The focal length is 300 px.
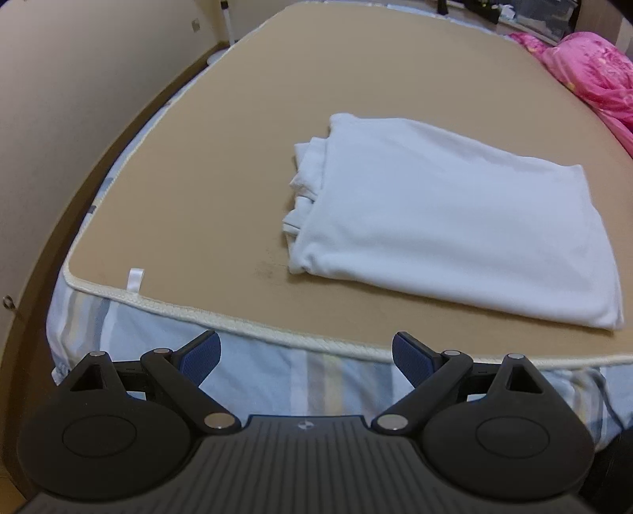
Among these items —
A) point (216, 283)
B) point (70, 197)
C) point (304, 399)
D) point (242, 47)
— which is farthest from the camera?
point (70, 197)

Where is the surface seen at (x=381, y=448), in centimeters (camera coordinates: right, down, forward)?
(1.5, 3.9, 5.2)

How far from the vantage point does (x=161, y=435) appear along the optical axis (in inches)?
2.01

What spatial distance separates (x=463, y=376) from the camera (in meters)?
0.079

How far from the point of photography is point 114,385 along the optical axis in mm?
67

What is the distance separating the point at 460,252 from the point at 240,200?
0.288m

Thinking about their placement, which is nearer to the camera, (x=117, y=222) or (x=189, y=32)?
(x=117, y=222)

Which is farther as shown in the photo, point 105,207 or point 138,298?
point 105,207

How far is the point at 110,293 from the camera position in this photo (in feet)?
1.040

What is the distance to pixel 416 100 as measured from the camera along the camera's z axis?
500 millimetres

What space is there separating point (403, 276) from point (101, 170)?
166.5 cm

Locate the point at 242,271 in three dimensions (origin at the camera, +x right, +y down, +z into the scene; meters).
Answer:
(-0.074, 0.008, 0.326)

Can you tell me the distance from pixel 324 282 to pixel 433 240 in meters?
0.141

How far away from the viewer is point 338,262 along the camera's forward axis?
0.315 meters

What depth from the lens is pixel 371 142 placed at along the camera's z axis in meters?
0.406

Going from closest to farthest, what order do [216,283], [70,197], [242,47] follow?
[216,283] < [242,47] < [70,197]

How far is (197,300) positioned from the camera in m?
0.312

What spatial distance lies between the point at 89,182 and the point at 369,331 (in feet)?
5.345

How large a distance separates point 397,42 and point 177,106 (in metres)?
0.685

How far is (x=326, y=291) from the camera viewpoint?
0.309m

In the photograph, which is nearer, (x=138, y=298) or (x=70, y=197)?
(x=138, y=298)

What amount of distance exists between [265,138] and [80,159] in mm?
1330

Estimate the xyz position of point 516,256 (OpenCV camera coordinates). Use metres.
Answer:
(0.274, -0.012, 0.315)
